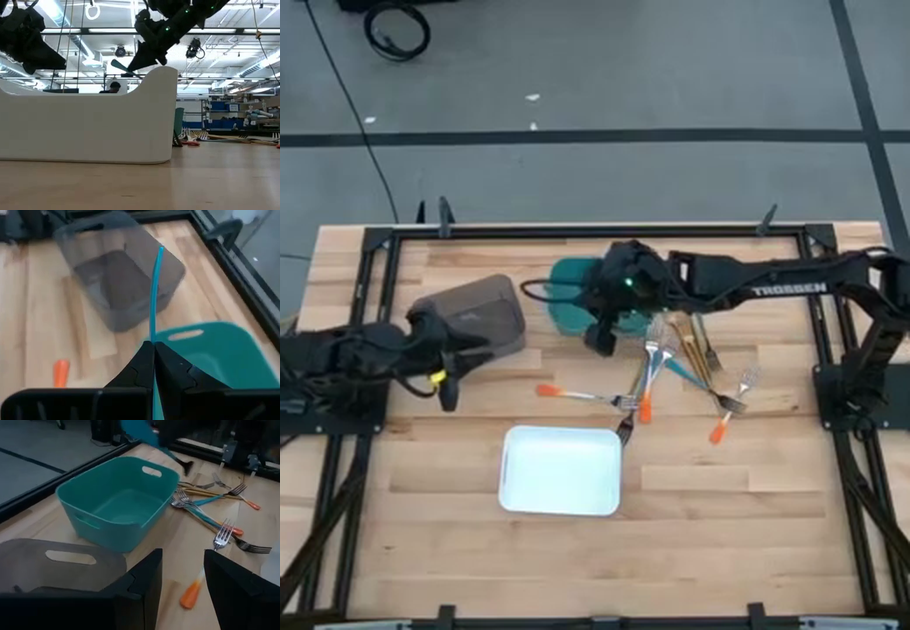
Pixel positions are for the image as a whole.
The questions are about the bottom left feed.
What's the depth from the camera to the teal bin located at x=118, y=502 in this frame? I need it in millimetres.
407 millimetres

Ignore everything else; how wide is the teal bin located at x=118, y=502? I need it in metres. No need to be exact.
0.23 metres

